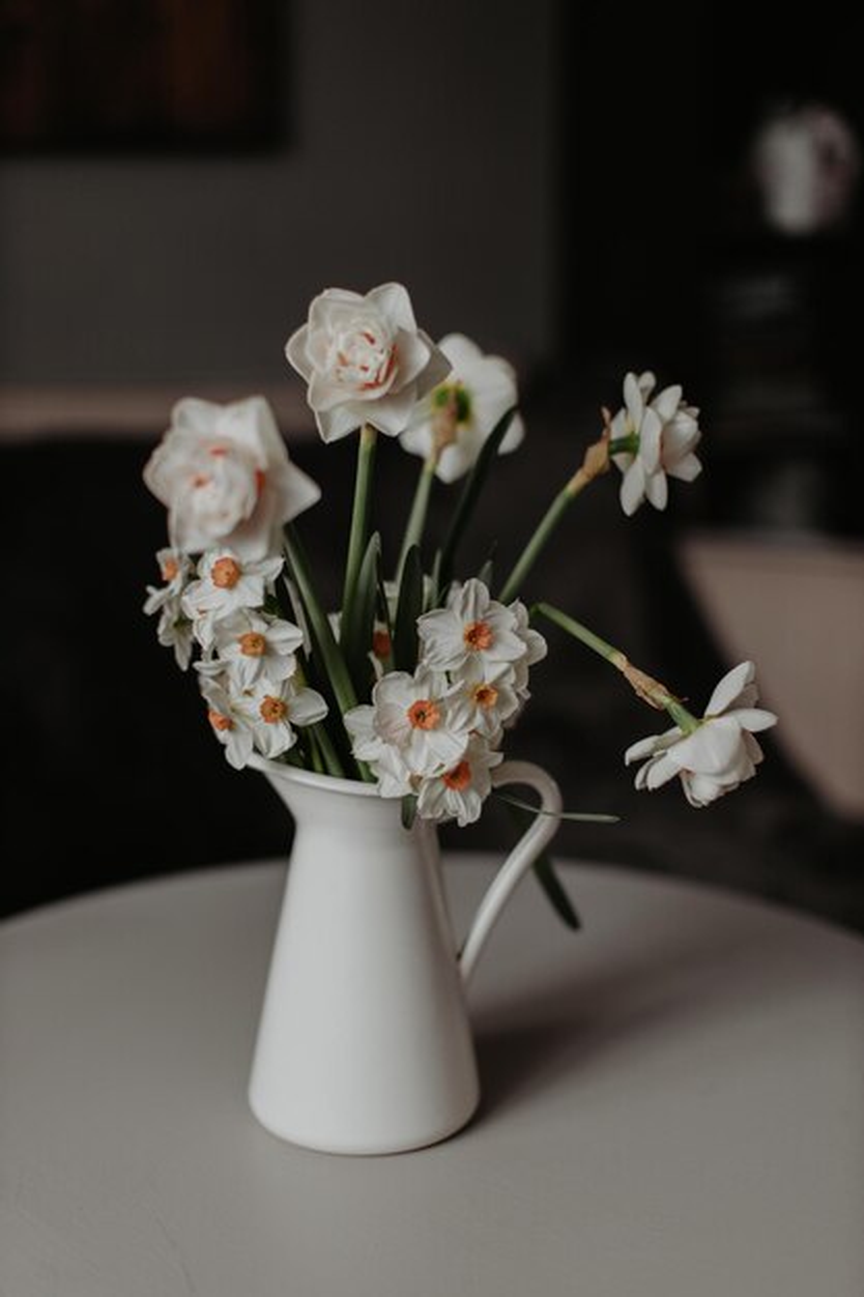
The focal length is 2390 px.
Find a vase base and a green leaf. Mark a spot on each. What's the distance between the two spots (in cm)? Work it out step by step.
Vase base: pixel (363, 1142), depth ~ 127.4 cm
Green leaf: pixel (324, 645), depth ~ 122.4 cm
Offset in the image plane ~ 26.6 cm
Depth offset = 127.4 - 122.4 = 5.0 cm
Distance = sqrt(offset in the image plane**2 + depth offset**2) = sqrt(26.6**2 + 5.0**2) = 27.1 cm
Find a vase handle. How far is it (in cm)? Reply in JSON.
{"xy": [514, 856], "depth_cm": 131.2}
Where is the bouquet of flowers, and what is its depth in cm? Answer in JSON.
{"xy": [407, 608], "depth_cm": 123.5}
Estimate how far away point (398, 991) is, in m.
1.265
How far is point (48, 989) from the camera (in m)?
1.514
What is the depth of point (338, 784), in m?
1.221
